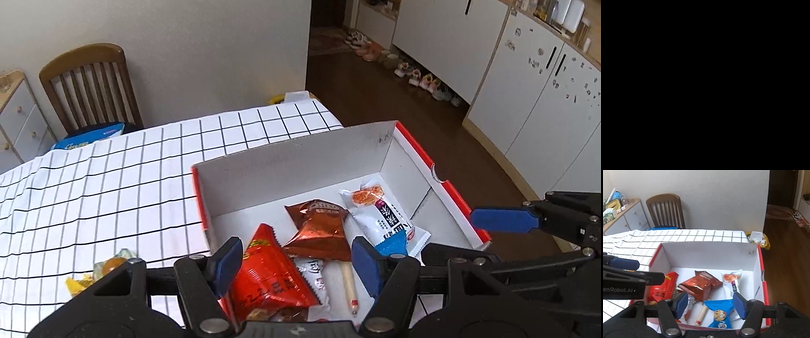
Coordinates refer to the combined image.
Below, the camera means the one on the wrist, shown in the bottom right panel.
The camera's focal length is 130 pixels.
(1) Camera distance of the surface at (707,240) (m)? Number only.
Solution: 0.506
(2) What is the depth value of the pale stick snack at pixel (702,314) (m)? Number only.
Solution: 0.284
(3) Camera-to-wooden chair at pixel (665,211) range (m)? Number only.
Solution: 1.204
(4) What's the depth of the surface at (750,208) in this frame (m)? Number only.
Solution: 1.089
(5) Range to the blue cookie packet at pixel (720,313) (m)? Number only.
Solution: 0.241
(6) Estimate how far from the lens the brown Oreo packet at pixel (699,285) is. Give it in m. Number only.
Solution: 0.294
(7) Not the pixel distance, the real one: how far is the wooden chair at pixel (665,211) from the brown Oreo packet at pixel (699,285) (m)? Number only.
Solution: 1.115
